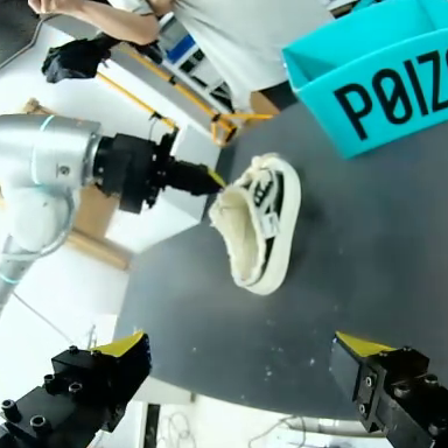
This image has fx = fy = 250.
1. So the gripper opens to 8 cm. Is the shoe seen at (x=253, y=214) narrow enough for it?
No
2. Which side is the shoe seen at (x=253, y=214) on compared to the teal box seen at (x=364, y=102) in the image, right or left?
left
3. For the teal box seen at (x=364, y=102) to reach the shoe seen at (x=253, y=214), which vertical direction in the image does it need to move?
down
